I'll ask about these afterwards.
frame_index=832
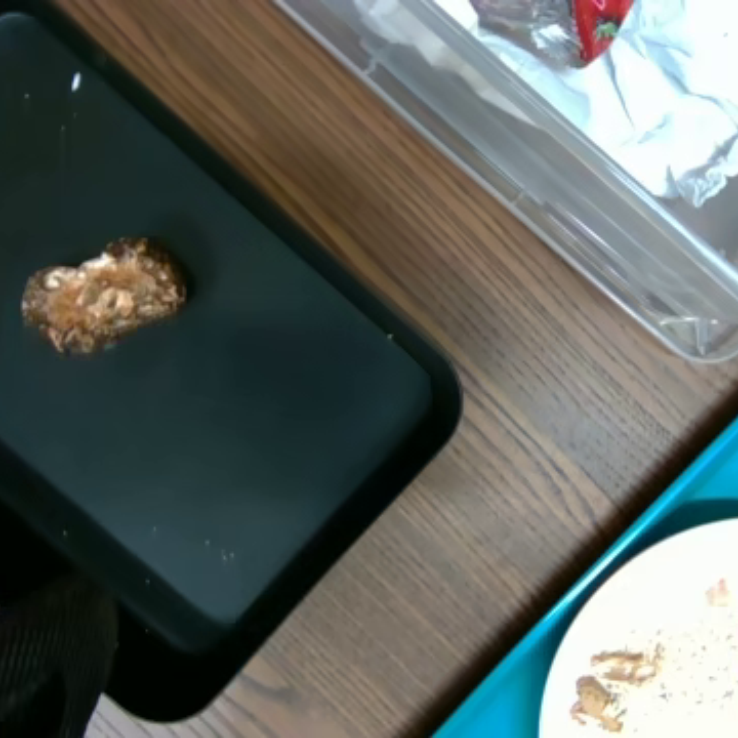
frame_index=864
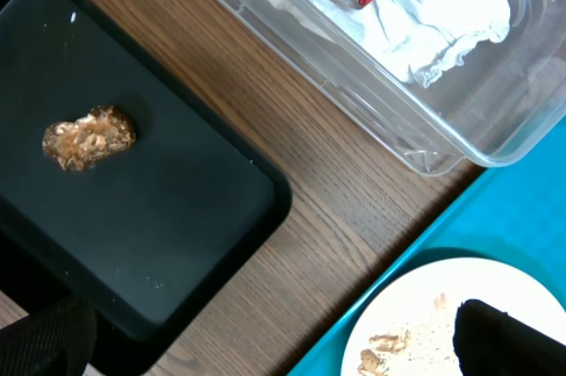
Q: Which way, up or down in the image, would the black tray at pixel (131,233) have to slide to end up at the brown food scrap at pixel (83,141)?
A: up
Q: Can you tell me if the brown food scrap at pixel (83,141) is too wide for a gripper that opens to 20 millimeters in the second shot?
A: yes
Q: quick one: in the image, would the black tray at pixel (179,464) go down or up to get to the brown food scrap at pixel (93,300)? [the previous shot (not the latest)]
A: up
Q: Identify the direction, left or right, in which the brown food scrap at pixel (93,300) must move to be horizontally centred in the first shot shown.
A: right
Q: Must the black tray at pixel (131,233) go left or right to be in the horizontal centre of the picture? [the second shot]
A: right
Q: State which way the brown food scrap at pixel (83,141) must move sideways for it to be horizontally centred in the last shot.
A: right
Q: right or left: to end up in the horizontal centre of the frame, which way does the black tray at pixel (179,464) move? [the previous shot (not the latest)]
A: right
